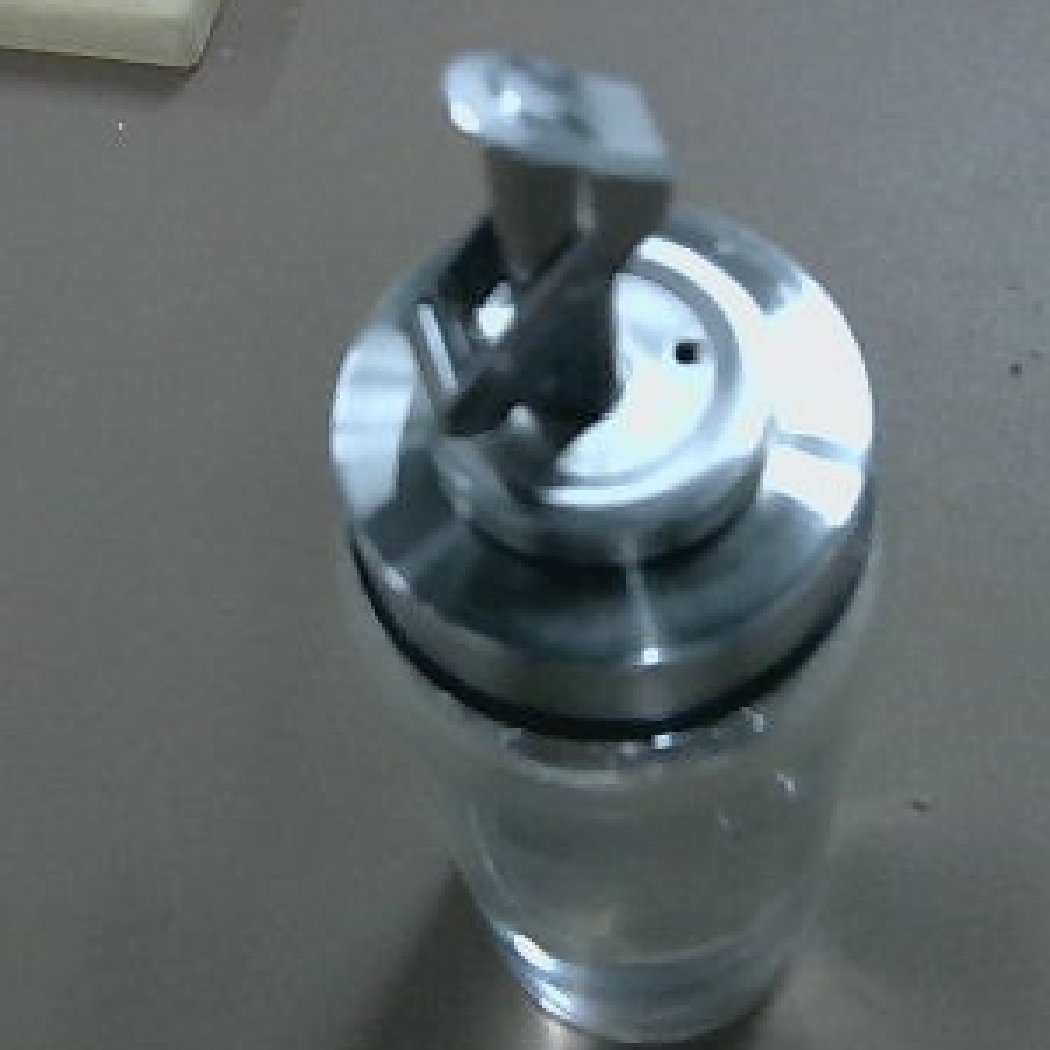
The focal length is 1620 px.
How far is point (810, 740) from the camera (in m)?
0.18
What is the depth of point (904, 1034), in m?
0.28
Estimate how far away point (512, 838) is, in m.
0.18
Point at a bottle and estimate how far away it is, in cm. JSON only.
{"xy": [600, 414], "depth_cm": 14.2}
